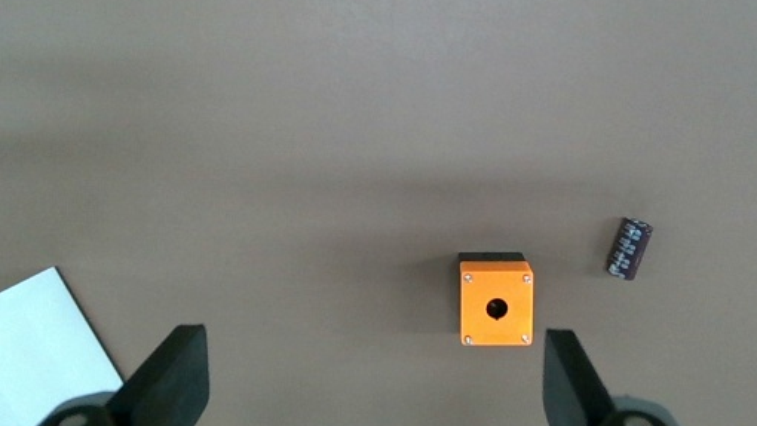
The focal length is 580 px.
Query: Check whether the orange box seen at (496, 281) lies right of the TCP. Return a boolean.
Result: True
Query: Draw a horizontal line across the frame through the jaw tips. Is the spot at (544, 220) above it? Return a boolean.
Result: True.
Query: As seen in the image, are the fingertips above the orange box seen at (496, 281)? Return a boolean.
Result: False.
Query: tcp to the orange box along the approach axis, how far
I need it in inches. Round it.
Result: 16 inches.
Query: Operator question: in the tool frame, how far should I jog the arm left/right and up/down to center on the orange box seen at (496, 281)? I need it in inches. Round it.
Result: Right: 4 inches, down: 5 inches.
